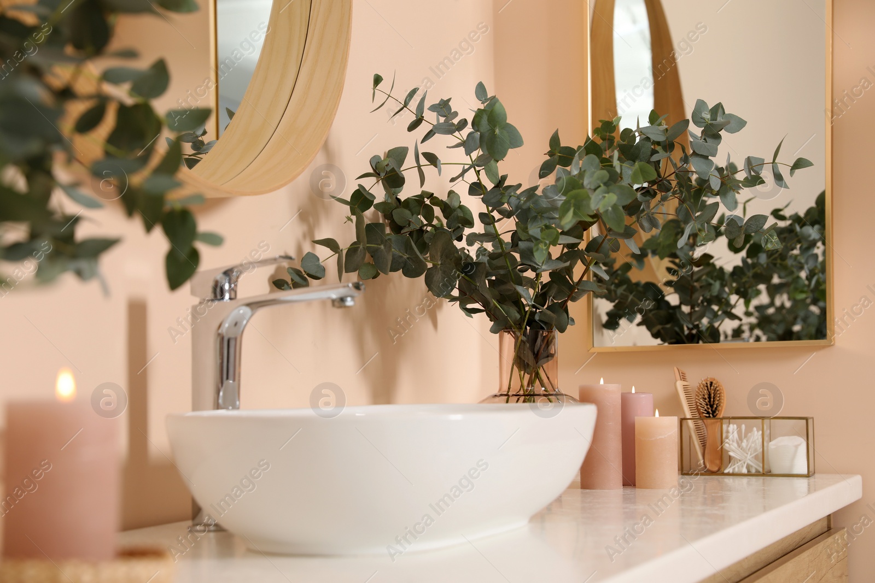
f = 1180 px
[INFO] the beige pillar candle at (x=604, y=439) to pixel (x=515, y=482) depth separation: 0.40 meters
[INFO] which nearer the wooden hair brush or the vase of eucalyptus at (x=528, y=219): the vase of eucalyptus
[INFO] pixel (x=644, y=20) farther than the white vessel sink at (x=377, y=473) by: 0.86 meters
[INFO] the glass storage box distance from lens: 1.69 meters
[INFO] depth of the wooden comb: 1.78 meters
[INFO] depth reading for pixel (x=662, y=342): 1.86 meters
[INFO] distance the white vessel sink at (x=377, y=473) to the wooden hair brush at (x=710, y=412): 0.82 meters
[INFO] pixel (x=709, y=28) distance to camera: 1.88 meters
